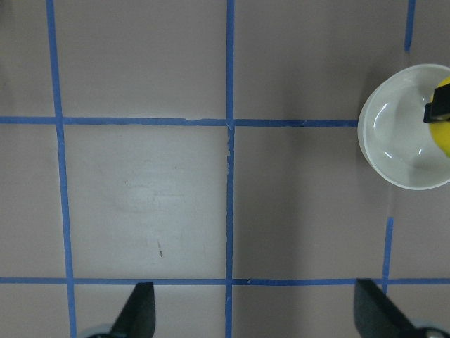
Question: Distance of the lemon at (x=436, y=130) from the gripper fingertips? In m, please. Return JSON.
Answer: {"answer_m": 0.307}

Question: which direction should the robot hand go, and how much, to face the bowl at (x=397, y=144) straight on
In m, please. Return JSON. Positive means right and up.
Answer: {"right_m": 0.228, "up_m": 0.059}

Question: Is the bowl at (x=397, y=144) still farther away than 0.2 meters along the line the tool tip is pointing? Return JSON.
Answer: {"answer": true}

